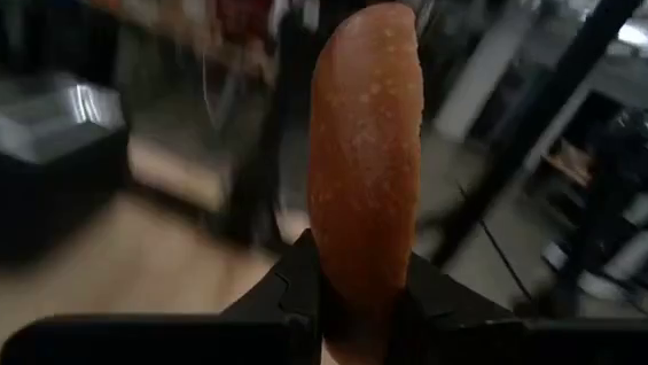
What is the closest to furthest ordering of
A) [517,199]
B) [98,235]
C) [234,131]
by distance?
1. [98,235]
2. [234,131]
3. [517,199]

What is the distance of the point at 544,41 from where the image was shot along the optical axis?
4905 mm

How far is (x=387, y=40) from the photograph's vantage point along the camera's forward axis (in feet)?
0.238

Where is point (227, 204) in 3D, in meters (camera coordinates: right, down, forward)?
(-0.188, 0.044, 0.720)

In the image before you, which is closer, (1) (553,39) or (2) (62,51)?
(2) (62,51)

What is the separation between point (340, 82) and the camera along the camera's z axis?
0.075 metres

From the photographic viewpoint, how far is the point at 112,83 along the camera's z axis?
2889 millimetres

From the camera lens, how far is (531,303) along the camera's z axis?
2.944 metres

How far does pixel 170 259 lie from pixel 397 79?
60.5 cm

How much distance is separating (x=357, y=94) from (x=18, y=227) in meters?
0.488

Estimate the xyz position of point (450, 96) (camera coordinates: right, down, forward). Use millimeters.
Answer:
(1835, -1246, 5453)

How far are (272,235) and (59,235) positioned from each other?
0.354 m

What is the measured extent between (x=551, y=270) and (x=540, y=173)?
2.406 m

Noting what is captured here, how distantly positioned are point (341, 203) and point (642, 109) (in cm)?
572.8

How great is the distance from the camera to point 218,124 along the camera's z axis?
3.094 meters

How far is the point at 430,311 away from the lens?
0.061 m

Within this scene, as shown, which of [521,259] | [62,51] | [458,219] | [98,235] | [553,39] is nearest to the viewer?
[98,235]

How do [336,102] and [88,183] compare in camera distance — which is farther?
[88,183]

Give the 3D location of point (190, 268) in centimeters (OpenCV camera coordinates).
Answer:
(-21.8, 14.0, 60.1)

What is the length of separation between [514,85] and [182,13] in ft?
15.069

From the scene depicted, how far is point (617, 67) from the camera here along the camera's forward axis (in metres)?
4.605

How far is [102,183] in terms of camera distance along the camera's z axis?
0.528 meters

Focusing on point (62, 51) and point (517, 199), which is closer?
point (62, 51)
